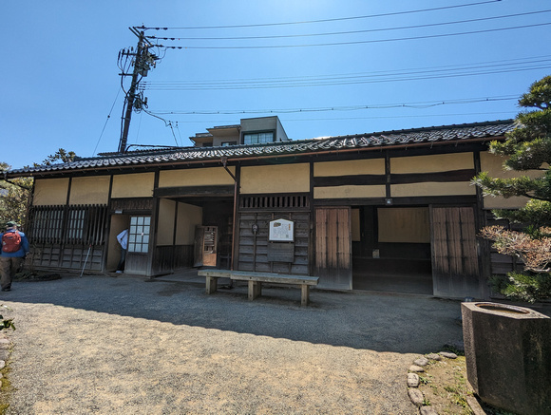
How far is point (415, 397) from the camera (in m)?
2.273
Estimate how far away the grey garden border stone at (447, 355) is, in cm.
312.5
